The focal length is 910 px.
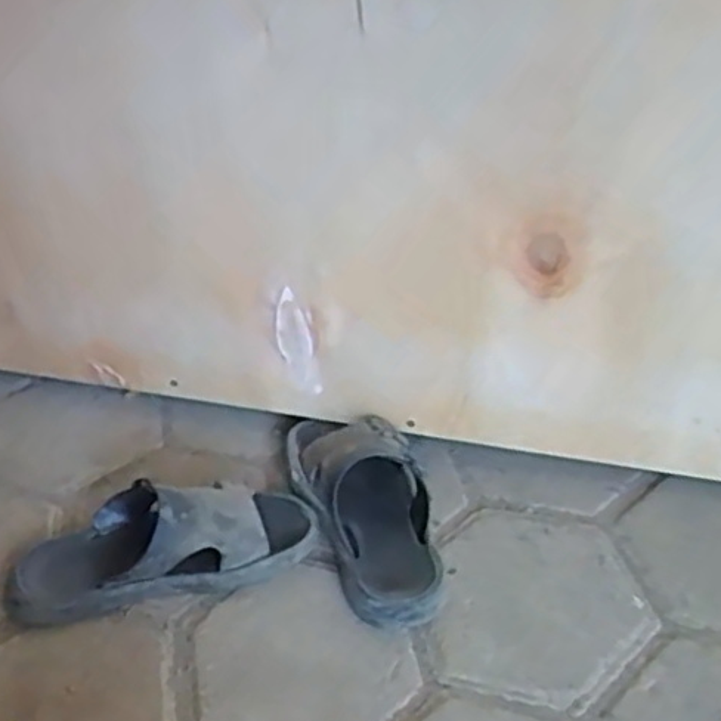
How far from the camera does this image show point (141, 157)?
33.32 inches

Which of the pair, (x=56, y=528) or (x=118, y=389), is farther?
(x=118, y=389)

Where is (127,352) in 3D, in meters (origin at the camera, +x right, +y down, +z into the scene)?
(-0.252, -0.009, 0.984)

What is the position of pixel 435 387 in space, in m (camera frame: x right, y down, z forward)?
(0.072, 0.026, 0.884)

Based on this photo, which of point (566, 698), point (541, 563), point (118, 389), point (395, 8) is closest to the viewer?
point (395, 8)

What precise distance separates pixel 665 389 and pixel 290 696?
408 millimetres

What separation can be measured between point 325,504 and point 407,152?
33.5 centimetres

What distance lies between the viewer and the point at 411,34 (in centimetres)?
66.5

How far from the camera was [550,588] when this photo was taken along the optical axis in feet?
2.633

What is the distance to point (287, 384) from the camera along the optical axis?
0.941 meters

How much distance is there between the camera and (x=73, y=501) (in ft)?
3.012

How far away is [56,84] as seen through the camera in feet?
2.696

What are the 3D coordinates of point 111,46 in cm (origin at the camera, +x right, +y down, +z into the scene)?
(-21.8, -27.5, 78.5)

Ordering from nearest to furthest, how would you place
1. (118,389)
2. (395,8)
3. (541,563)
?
(395,8) → (541,563) → (118,389)

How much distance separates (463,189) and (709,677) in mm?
431

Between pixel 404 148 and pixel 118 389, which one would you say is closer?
pixel 404 148

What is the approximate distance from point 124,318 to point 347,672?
434 mm

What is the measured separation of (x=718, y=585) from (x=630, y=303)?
0.838ft

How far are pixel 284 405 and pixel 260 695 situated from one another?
0.310m

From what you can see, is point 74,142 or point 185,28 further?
point 74,142

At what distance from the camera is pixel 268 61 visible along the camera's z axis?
0.728m

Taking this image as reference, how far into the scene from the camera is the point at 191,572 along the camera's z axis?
0.805 meters

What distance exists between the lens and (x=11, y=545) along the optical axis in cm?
88.3
